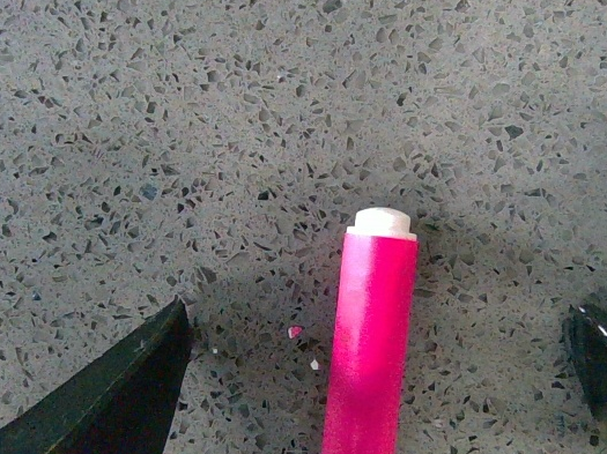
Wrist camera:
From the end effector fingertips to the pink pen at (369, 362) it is 13 millimetres.
